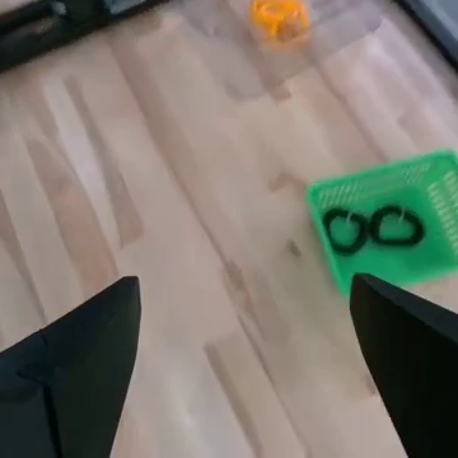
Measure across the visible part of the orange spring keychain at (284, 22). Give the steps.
Physical size ≈ 6.9 cm
Edges: (253, 22), (308, 22)
Apparent size = 308 - 253 = 55 px
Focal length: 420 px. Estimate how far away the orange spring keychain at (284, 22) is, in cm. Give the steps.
Distance from the camera = focal length × physical size / apparent size = 420 × 6.9 / 55 = 52.7 cm
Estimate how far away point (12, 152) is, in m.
0.485
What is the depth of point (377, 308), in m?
0.093
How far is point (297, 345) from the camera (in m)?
0.403
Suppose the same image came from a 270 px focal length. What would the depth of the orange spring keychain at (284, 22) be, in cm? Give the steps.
Distance from the camera = focal length × physical size / apparent size = 270 × 6.9 / 55 = 33.9 cm
